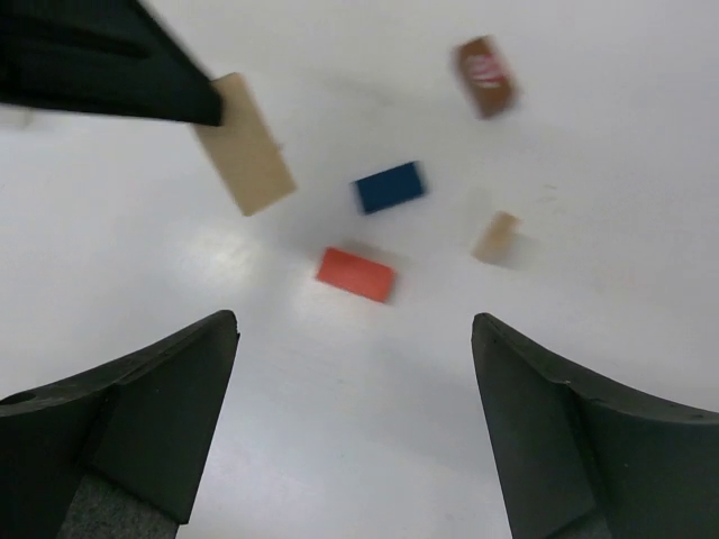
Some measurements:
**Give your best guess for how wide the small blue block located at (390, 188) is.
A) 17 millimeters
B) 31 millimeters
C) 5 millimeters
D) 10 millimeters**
B)

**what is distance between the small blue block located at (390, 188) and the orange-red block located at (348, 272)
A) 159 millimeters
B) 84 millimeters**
B)

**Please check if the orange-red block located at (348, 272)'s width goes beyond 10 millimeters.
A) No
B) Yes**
B)

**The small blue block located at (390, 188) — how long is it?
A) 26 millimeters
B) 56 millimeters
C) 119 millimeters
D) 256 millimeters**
B)

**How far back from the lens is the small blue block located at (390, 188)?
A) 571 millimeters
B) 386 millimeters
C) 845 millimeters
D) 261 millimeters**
B)

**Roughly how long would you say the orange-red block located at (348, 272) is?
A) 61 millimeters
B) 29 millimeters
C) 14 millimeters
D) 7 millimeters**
A)

